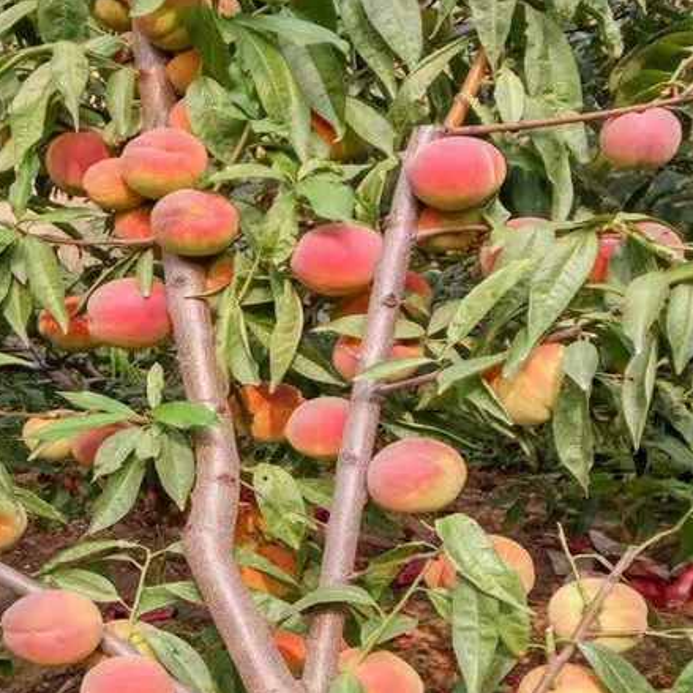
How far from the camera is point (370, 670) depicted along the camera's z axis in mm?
1025

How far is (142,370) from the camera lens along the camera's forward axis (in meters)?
3.12

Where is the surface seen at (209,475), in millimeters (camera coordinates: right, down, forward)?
(-130, 123, 1106)

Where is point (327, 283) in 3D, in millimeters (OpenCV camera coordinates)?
(-19, -60, 1130)

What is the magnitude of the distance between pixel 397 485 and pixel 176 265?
0.34 meters

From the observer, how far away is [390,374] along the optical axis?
3.35ft

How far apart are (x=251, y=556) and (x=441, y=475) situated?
0.67 feet

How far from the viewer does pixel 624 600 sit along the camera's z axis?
3.32ft

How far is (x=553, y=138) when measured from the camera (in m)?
1.20

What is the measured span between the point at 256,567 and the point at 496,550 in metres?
0.25

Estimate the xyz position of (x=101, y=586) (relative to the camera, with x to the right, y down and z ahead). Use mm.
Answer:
(-222, 218, 1048)

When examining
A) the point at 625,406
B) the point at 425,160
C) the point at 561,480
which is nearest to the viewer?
the point at 625,406

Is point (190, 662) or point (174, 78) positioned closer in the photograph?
point (190, 662)

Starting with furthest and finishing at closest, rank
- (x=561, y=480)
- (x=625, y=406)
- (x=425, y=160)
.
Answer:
1. (x=561, y=480)
2. (x=425, y=160)
3. (x=625, y=406)

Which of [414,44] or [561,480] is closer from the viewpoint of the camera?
[414,44]

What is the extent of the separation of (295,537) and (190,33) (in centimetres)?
54

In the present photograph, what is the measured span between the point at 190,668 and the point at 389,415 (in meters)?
0.38

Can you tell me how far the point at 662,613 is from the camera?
2.24 m

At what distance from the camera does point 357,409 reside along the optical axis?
3.62ft

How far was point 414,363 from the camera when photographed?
1.00m

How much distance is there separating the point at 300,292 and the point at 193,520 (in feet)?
0.96

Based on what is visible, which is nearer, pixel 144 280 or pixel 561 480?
pixel 144 280

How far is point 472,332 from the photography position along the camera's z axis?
1135mm
